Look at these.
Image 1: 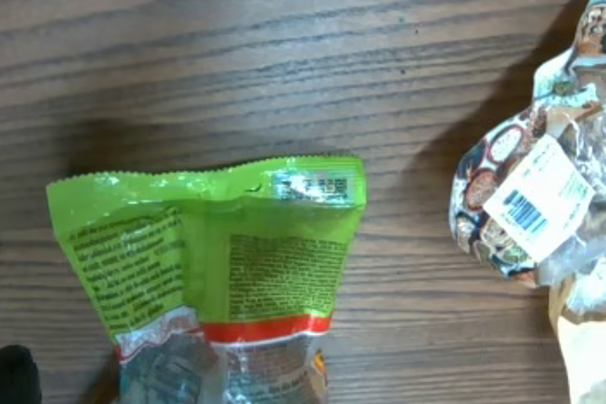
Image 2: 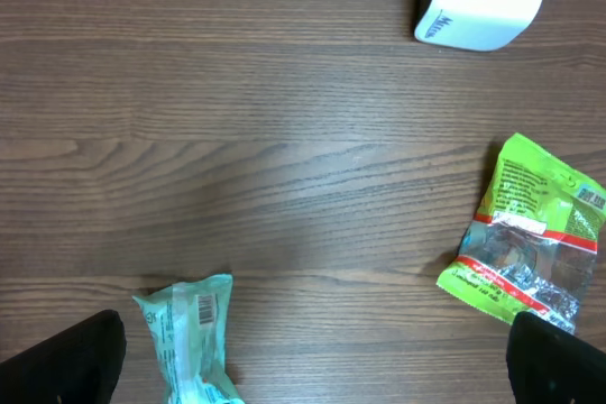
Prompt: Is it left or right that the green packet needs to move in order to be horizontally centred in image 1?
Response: right

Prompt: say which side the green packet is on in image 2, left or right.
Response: right

